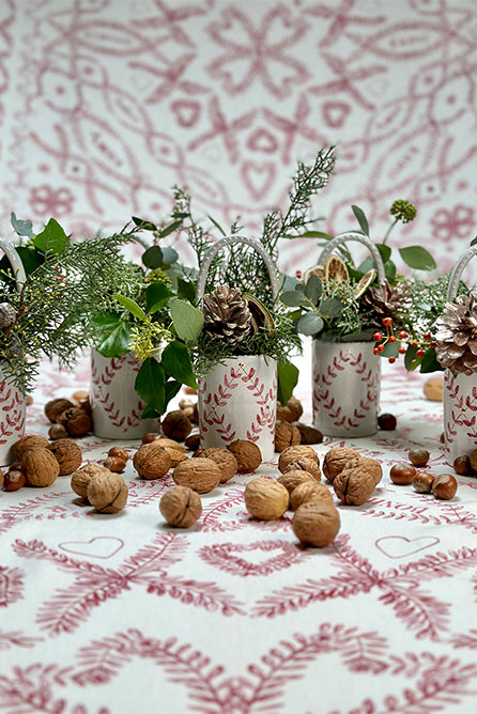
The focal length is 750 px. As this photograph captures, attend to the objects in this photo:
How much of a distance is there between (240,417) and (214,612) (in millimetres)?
518

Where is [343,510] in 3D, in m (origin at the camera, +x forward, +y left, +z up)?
(0.99, -0.14, -0.20)

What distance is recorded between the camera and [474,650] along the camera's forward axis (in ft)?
2.15

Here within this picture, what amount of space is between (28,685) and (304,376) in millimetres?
1468

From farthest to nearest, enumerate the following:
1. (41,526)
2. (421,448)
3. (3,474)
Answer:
1. (421,448)
2. (3,474)
3. (41,526)

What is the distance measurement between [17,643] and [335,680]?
28 centimetres

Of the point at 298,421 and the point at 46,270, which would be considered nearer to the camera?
the point at 46,270

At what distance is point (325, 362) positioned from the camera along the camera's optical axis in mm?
1379

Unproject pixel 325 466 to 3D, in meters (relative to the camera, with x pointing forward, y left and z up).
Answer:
(1.11, -0.13, -0.16)

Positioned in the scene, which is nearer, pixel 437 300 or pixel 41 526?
pixel 41 526

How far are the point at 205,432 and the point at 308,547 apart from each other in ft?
1.32

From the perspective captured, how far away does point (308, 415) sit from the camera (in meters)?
1.57

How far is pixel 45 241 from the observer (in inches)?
44.9

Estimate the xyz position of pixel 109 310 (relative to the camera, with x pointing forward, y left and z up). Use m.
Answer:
(1.28, 0.22, 0.08)

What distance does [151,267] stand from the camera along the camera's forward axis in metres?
1.38

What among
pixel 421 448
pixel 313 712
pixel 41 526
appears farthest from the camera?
pixel 421 448

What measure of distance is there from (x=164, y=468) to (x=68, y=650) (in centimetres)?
49

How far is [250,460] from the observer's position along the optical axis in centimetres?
116

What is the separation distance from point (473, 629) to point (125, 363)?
0.82 metres

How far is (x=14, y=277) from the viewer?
1.11 m

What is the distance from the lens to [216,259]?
1.29m

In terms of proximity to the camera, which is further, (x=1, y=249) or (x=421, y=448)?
(x=421, y=448)

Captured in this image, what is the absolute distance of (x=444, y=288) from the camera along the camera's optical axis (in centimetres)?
128
